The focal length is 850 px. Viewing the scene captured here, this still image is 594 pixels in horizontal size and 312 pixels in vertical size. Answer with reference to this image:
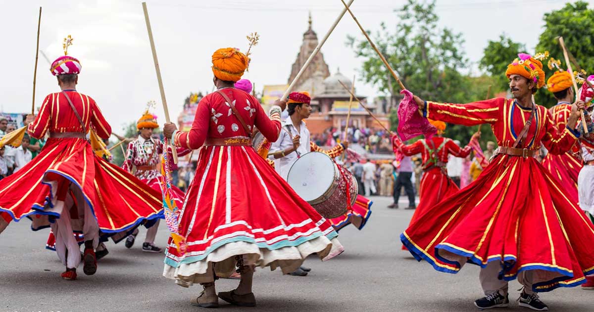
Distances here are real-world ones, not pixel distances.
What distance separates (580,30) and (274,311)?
22.2 metres

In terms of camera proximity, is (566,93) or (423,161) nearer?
(566,93)

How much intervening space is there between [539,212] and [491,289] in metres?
0.76

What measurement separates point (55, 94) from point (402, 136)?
11.0 ft

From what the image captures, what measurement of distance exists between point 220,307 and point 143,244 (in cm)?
471

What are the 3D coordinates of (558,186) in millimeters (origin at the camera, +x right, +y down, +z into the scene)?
(2076, 240, 6789)

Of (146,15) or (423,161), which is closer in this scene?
(146,15)

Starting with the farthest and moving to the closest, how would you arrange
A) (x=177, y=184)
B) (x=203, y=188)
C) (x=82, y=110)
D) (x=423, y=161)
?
1. (x=177, y=184)
2. (x=423, y=161)
3. (x=82, y=110)
4. (x=203, y=188)

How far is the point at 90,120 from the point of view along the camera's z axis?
329 inches

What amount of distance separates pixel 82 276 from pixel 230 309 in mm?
2257

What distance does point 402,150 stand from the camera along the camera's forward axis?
11547 millimetres

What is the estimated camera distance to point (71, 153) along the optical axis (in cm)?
801

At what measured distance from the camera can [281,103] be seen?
24.4 feet

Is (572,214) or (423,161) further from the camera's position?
(423,161)

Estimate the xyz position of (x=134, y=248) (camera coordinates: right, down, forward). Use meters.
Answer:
(-2.14, 1.23, 11.26)

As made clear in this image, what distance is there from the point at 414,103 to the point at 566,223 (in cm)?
150

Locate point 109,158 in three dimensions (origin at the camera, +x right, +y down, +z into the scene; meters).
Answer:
(-2.12, 0.03, 9.66)

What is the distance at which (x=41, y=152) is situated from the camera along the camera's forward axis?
812 centimetres

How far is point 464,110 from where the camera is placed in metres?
6.88

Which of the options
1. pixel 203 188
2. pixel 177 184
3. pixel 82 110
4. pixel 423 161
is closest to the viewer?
pixel 203 188

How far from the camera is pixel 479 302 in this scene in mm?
6797

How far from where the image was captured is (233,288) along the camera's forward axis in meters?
7.66

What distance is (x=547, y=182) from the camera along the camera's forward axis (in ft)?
22.2
